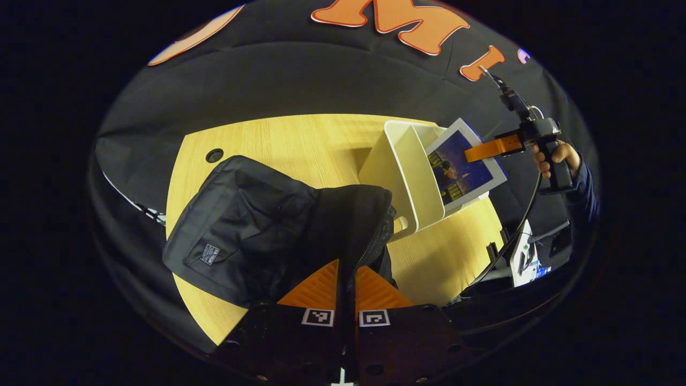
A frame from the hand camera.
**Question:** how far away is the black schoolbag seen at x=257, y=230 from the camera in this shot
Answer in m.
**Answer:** roughly 0.304 m

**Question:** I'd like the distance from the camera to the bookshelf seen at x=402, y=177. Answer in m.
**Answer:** roughly 0.288 m

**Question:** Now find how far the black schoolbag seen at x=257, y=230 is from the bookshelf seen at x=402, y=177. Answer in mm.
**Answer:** roughly 297 mm

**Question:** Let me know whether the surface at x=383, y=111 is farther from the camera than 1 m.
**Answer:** no

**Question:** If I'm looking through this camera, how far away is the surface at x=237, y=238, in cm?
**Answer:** roughly 28.0 cm

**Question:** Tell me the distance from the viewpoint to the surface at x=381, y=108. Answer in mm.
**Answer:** roughly 582 mm

